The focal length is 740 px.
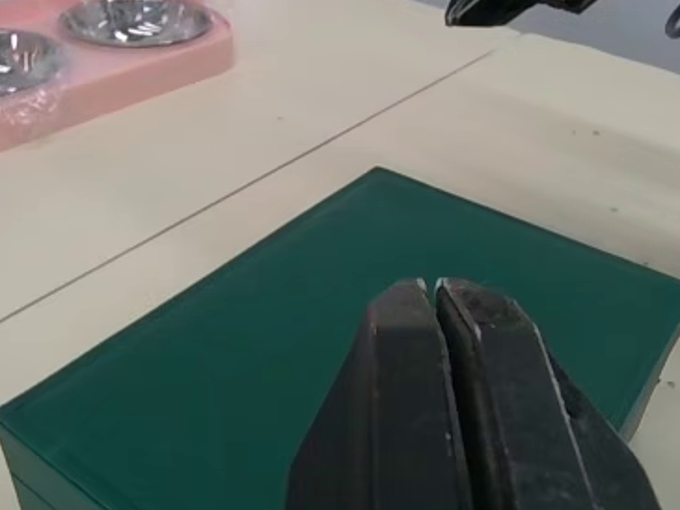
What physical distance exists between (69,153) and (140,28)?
19.1cm

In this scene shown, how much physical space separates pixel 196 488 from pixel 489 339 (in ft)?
0.554

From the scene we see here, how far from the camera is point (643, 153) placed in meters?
0.592

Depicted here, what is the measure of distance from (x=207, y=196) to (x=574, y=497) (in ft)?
1.491

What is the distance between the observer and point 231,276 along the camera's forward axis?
0.311 meters

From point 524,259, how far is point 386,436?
27.8cm

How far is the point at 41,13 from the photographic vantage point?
67.7 cm

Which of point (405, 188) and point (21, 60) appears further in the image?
point (21, 60)

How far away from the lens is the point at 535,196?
524 mm

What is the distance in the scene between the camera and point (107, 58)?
0.612 metres

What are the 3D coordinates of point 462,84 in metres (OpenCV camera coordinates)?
(0.118, -0.162, 0.689)

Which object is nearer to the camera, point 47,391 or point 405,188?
point 47,391

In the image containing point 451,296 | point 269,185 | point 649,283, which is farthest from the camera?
point 269,185

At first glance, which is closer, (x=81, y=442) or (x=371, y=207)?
(x=81, y=442)

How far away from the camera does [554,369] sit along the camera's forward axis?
0.240 feet

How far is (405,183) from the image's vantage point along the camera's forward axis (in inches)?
14.67

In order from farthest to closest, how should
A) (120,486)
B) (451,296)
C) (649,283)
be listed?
(649,283) → (120,486) → (451,296)

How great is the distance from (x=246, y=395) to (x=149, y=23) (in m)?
0.526

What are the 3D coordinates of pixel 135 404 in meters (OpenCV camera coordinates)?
(-0.068, 0.050, 0.249)

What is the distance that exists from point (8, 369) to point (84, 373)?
0.403ft

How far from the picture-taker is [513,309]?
81 mm

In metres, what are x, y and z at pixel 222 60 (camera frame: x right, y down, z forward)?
(-0.107, -0.179, 0.672)

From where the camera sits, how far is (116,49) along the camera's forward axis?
0.635 meters
